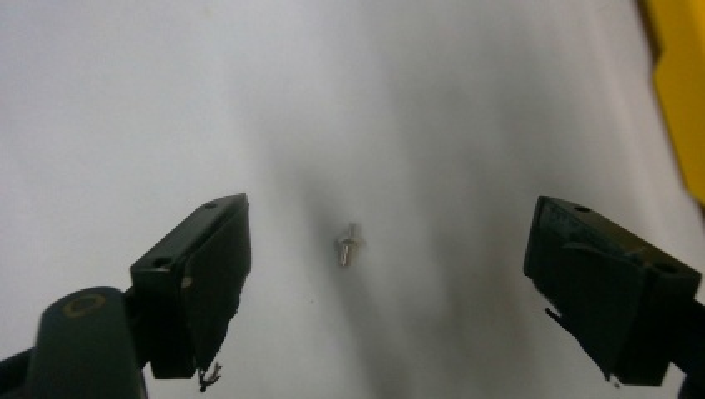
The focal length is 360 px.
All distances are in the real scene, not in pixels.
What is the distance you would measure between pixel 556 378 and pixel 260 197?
0.14 meters

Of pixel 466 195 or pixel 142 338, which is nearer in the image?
pixel 142 338

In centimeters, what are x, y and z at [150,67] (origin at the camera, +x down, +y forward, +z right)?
(-5.1, 13.9, -7.8)

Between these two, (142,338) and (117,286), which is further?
(117,286)

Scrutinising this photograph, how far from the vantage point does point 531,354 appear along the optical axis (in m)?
0.15

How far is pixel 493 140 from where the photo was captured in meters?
0.15

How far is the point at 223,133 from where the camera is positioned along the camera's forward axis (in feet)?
0.46

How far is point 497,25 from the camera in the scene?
14.5 cm

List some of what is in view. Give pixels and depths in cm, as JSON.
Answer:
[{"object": "screw", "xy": [350, 245], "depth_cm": 14.4}]

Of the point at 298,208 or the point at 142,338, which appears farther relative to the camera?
the point at 298,208

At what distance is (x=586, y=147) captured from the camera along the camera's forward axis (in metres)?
0.15

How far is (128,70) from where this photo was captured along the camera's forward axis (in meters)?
0.14

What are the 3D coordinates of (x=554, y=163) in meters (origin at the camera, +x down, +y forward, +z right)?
(-0.015, 0.148, 0.083)

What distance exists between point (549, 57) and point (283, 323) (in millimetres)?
153

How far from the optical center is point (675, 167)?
15.0cm

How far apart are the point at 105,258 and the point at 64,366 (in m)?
0.11

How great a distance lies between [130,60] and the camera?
139 millimetres

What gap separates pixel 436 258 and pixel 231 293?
8.7 cm
